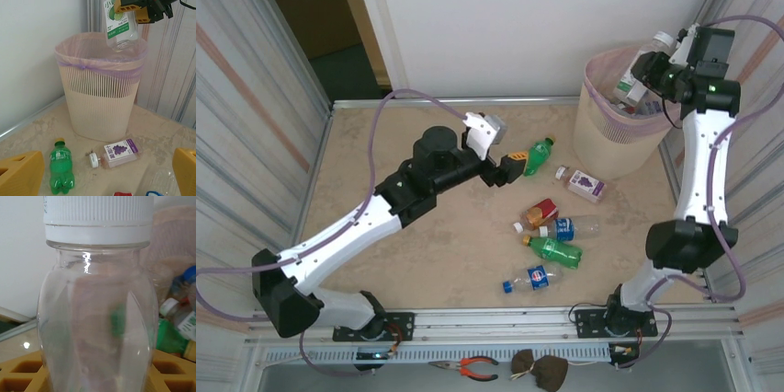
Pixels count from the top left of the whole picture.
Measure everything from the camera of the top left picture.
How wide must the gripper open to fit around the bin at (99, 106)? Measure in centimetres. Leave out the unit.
21.0

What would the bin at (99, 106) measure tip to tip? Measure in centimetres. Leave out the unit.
37.0

